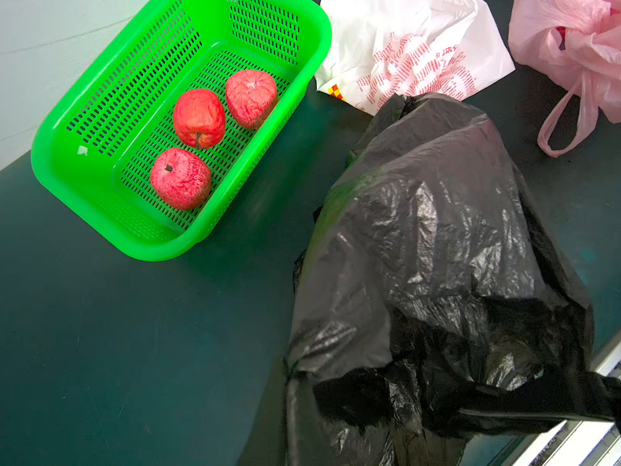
- The surface at (520, 142) is less than 80 cm from camera, true? Format: JSON
- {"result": true}
- Is the surface at (38, 351) out past 70 cm from the camera? Format: JSON
- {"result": false}
- Could you estimate how far the surface at (105, 89) is from the camera in cm? Format: JSON
- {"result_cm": 31.6}
- At what distance from the camera does the surface at (553, 228) appear in cm? Format: JSON
- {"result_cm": 35.4}
- Length of the straight line joining the surface at (209, 271) and the surface at (38, 351) in cm? Format: JSON
- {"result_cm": 25.5}
